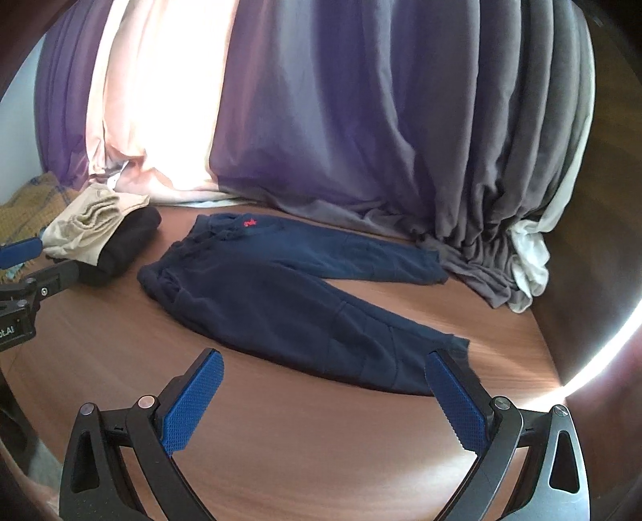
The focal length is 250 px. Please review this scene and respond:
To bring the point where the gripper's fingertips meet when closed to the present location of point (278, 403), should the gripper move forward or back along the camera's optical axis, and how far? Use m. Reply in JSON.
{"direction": "forward", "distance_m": 0.082}

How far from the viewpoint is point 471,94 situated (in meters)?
0.26

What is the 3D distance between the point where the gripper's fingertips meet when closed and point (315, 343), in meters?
0.14

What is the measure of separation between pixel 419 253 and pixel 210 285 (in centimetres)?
37.5

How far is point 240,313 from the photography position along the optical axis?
10.73 inches

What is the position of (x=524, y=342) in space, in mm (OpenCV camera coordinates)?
(358, 126, 333)

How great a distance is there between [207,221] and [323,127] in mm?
273

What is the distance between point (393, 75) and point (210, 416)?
54.5cm

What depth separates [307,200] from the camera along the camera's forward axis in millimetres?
518

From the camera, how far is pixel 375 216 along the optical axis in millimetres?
526

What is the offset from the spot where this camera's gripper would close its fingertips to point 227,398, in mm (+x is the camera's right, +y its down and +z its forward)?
(-97, 84, 72)

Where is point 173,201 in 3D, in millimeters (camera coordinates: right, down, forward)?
(-365, -169, 485)

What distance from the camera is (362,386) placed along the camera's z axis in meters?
0.24

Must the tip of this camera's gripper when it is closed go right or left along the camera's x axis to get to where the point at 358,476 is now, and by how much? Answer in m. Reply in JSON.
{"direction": "right", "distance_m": 0.026}

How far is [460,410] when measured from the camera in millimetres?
73

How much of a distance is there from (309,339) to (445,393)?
0.19 metres

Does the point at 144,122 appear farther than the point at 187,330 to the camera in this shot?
Yes

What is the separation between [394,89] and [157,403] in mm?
490

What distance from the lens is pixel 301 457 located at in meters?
0.17

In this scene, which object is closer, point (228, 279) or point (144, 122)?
point (228, 279)

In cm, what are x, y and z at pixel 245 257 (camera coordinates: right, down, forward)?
(-12.2, -2.3, 35.6)

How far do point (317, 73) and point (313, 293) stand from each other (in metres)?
0.38

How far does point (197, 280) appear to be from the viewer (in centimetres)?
30.5

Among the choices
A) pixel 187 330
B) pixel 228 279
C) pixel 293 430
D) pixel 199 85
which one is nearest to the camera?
pixel 293 430

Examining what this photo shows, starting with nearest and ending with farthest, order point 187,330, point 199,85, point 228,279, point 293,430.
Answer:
1. point 293,430
2. point 187,330
3. point 228,279
4. point 199,85

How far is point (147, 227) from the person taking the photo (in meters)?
0.36
